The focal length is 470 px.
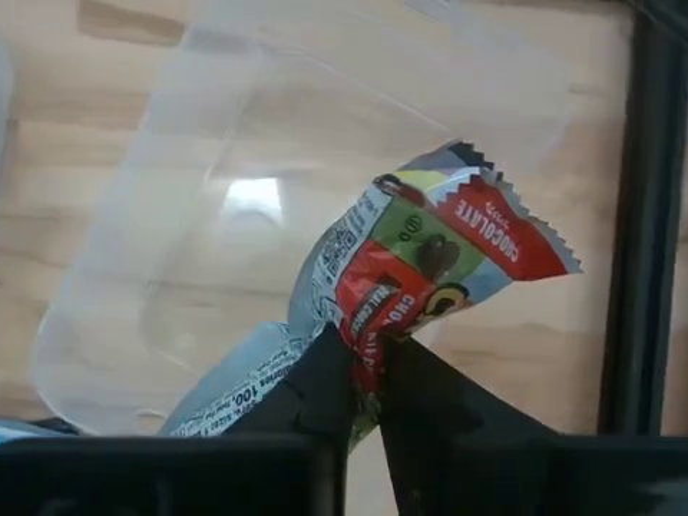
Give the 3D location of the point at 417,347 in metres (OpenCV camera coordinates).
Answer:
(0.014, 0.017, 0.092)

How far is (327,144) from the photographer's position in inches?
9.71

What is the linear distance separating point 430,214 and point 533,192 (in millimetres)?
187

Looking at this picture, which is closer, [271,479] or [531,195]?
[271,479]

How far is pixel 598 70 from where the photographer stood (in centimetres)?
25.9

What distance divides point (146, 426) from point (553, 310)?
22.6cm

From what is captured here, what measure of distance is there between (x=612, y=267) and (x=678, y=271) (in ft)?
0.108

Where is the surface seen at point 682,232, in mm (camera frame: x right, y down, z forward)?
(179, -13, 256)

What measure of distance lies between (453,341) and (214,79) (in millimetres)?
189

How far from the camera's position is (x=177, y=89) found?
0.790 feet

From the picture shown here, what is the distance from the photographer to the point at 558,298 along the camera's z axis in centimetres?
25.7

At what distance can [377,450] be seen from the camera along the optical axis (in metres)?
0.250

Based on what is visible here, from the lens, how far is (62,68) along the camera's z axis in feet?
0.772

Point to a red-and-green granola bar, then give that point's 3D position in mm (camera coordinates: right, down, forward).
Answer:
(427,265), at (16, 2, 93)

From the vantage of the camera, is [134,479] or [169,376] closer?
[134,479]

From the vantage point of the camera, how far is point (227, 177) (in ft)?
0.795

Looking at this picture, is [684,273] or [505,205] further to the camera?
[684,273]

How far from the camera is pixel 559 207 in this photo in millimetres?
257
